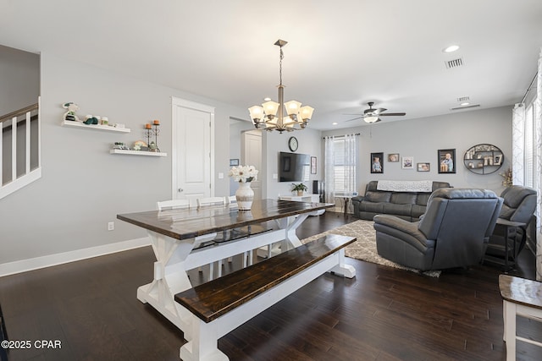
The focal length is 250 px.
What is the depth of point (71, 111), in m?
3.199
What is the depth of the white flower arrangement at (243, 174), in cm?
264.3
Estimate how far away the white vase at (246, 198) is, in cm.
268.0
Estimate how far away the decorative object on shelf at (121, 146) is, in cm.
364.5
